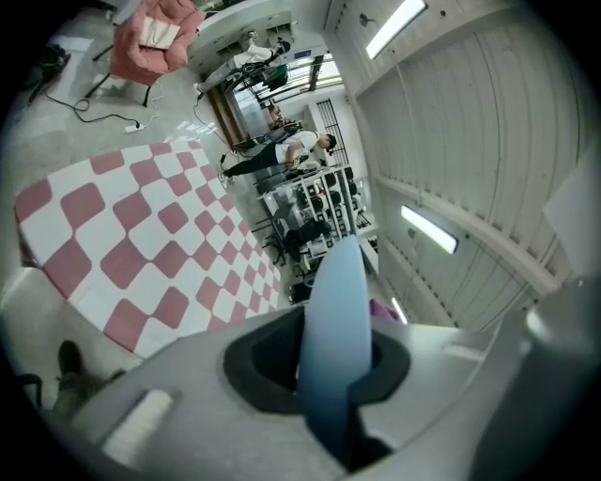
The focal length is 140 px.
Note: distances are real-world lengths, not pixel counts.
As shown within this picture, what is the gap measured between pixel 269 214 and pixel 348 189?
5.960 feet

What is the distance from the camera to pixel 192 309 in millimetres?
269

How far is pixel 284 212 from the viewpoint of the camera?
2080 millimetres

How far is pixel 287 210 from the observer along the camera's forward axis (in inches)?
80.68

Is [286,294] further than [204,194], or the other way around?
[286,294]

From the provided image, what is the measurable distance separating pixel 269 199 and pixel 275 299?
258.3 centimetres

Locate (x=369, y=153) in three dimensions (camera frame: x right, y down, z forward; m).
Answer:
(1.457, -1.988, 2.867)

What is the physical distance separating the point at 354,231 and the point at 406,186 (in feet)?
5.582

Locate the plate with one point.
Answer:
(337, 320)

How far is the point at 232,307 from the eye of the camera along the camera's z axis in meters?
0.404

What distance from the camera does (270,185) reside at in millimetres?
2960

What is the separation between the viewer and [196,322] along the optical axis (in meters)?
0.266

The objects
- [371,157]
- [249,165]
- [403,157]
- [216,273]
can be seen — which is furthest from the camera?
[371,157]

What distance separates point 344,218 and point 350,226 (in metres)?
0.475

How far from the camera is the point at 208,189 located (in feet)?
1.480

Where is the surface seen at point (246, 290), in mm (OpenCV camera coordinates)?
(-234, 203, 507)

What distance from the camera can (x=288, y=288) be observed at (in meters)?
2.819

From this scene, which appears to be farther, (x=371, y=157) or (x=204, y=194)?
(x=371, y=157)
